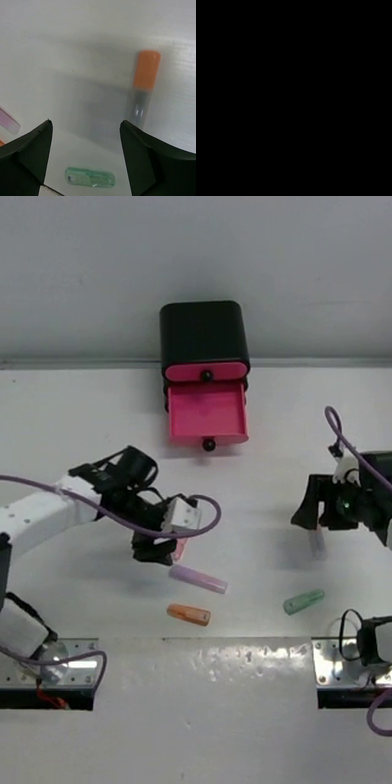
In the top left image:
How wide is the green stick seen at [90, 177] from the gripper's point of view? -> 27 mm
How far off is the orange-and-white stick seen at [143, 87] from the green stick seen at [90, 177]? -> 163 mm
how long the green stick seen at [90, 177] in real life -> 83 mm
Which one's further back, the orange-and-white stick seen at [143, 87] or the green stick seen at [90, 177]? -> the green stick
